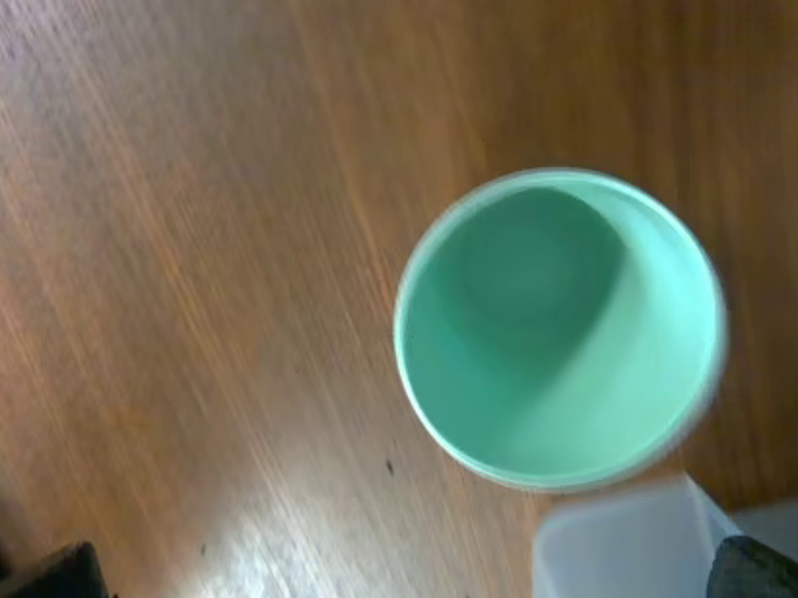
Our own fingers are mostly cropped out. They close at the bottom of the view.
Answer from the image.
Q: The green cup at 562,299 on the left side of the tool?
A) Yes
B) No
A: B
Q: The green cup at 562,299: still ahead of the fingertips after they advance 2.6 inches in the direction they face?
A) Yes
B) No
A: A
